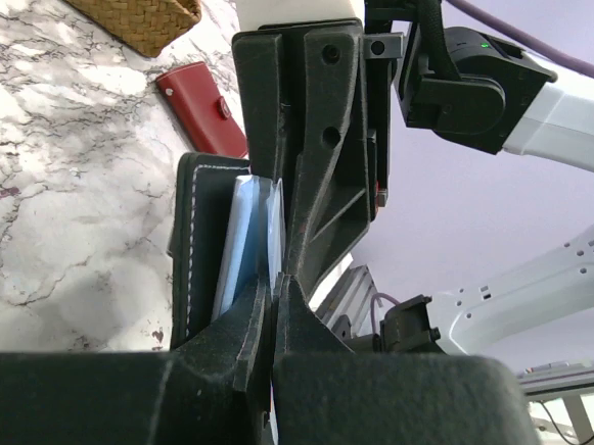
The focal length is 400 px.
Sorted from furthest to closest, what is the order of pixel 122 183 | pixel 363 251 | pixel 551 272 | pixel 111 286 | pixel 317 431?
pixel 363 251 → pixel 551 272 → pixel 122 183 → pixel 111 286 → pixel 317 431

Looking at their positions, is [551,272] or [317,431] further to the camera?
[551,272]

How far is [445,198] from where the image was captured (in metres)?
0.719

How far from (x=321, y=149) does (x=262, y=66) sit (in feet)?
0.144

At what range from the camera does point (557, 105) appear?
0.815 feet

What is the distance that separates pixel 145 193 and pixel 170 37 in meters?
0.146

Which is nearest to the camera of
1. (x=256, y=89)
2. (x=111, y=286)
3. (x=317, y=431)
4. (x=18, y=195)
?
(x=317, y=431)

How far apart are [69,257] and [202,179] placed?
14.8cm

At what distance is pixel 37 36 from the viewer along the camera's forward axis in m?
0.267

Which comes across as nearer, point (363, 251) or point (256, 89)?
point (256, 89)

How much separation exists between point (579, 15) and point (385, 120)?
1.957ft

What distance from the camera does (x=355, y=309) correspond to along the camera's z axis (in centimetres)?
66.5

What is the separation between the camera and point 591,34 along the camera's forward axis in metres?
0.594

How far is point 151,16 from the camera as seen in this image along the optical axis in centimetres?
32.7

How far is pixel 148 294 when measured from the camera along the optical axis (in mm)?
279

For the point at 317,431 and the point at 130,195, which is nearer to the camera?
the point at 317,431

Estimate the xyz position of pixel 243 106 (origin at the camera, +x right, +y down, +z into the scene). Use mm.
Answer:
(-24, -52, 180)

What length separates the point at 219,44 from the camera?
0.537 metres

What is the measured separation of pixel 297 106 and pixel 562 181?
0.641m

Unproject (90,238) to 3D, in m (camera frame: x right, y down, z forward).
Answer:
(-0.131, 0.010, 0.251)

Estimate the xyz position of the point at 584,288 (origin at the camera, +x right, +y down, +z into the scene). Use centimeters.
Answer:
(26.2, 6.0, 36.2)

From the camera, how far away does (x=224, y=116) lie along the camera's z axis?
41.1 centimetres

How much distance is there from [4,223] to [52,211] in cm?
3.0
